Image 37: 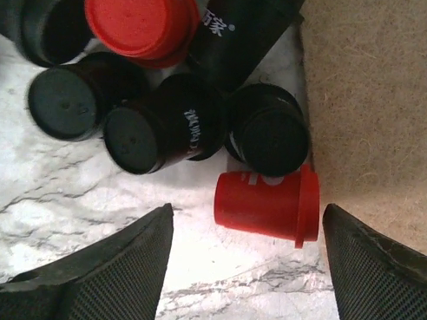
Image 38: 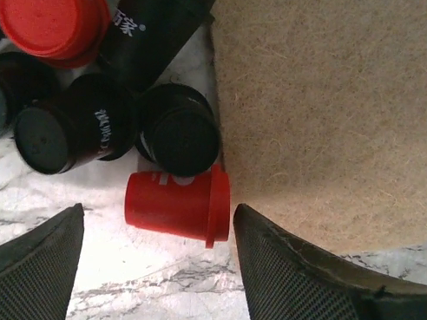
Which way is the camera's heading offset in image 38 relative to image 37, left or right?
right
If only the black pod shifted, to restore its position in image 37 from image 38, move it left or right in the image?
right
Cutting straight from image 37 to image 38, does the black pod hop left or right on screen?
left
